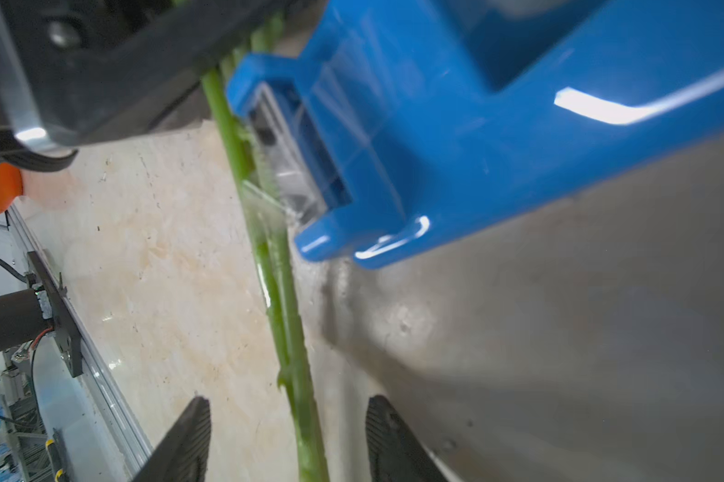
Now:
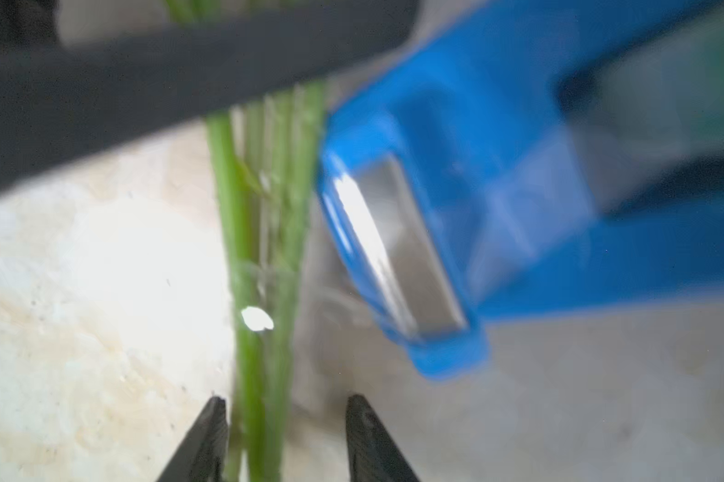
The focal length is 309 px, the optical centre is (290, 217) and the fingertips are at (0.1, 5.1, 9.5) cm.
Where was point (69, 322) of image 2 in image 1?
[218, 267]
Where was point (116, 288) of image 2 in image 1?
[239, 237]
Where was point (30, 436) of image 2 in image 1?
[205, 357]
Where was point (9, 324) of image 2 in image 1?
[190, 272]
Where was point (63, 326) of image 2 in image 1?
[214, 271]
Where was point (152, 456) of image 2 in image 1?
[272, 382]
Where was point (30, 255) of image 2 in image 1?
[195, 220]
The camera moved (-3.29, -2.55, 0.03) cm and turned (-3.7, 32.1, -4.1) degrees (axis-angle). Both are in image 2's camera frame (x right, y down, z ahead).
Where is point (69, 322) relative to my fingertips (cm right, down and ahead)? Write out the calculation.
In image 1: (218, 267)
Lens distortion: small
Corrected for the turn = (218, 267) rotated by (3.7, -32.1, 4.1) degrees = (-24, 246)
Parallax in x = -24 − 69 = -93 px
Pixels from centre = -24 − 290 = -314 px
Depth = (focal length × move right − pixels from centre × move ahead) ÷ parallax = (309 × (-3.29) − (-314) × 0.03) ÷ (-93) = (-1016.61 − (-9.42)) ÷ (-93) = -1007.19 ÷ (-93) = 10.8 cm
Right of the camera ≈ -7.7 cm
Down from the camera ≈ 3.4 cm
From the fingertips = (right, down, depth) − fingertips = (-7.7, 3.4, 10.8) − (0.1, 5.1, 9.5) = (-7.8, -1.7, 1.3) cm
Between the fingers? no
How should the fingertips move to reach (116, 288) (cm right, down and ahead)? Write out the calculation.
In image 1: (239, 237)
Lens distortion: small
Corrected for the turn = (239, 237) rotated by (3.7, -32.1, 4.1) degrees = (16, 207)
Parallax in x = 16 − 116 = -100 px
Pixels from centre = 16 − 290 = -274 px
Depth = (focal length × move right − pixels from centre × move ahead) ÷ parallax = (309 × (-3.29) − (-274) × 0.03) ÷ (-100) = (-1016.61 − (-8.22)) ÷ (-100) = -1008.39 ÷ (-100) = 10.1 cm
Right of the camera = (x − centre x) × depth ÷ focal length = (116 − 290) × 10.1 ÷ 309 = -5.7 cm
Down from the camera = (y − centre y) × depth ÷ focal length = (288 − 217) × 10.1 ÷ 309 = 2.3 cm
From the fingertips = (right, down, depth) − fingertips = (-5.7, 2.3, 10.1) − (0.1, 5.1, 9.5) = (-5.8, -2.8, 0.6) cm
Between the fingers? no
